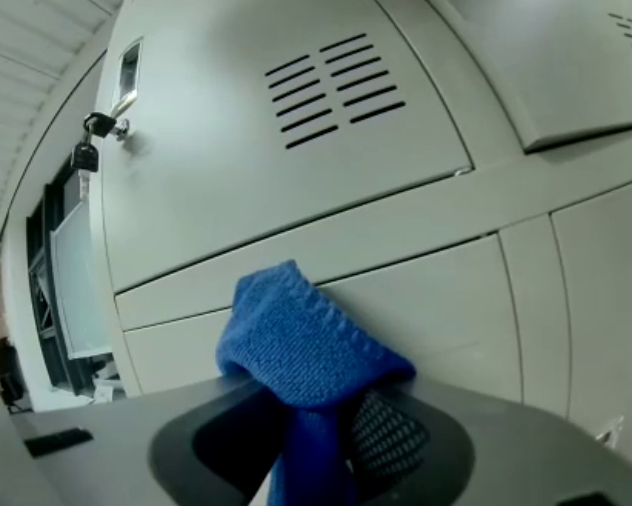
[request] How far does the spot at pixel (415, 325) sit from the spot at pixel (386, 277)? Give it in mm. Number only.
[reply] 26
[request] For the log: distance between the spot at pixel (383, 256) and the spot at pixel (368, 386)? Give it in mm. Number only.
[reply] 56
[request] I'd like the distance from the camera to the spot at pixel (368, 386). Give it in mm. Number only.
[reply] 78
[request] Estimate how far from the lens the spot at pixel (462, 343) is. Give it in mm. Number only.
[reply] 94
